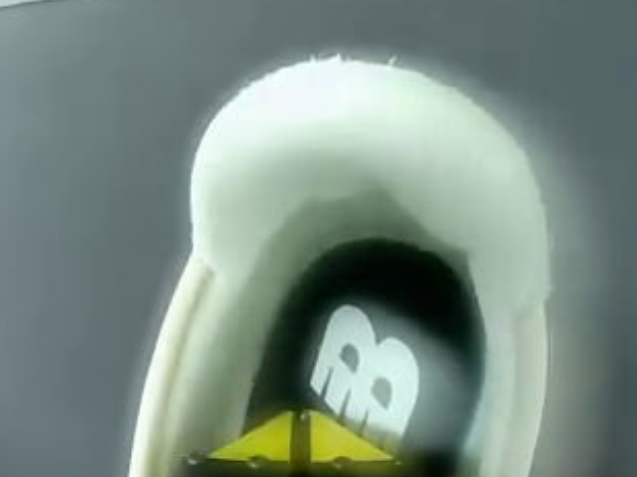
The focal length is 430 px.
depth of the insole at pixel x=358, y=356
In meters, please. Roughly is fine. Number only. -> 0.11
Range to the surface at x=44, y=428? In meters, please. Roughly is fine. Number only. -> 0.17
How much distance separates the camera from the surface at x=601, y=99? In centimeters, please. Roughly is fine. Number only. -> 15
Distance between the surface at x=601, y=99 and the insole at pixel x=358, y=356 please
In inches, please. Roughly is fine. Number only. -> 6
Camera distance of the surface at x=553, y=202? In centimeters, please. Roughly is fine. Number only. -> 15
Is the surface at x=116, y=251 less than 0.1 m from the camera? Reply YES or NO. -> NO.
